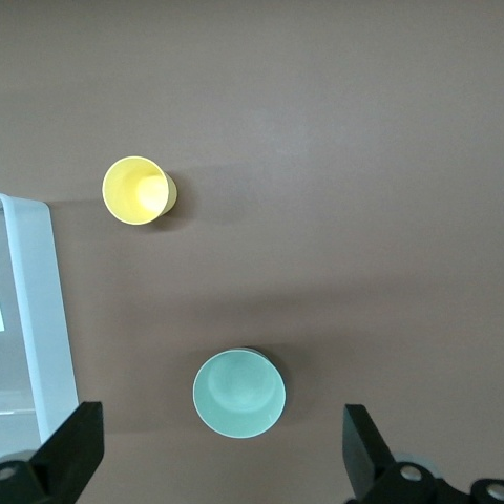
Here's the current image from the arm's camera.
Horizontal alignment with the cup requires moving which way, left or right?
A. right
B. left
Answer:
B
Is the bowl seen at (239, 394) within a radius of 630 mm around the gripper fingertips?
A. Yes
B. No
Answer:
A
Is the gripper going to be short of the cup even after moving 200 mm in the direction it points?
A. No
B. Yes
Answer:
B
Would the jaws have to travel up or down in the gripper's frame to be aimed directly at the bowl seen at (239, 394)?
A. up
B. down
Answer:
B
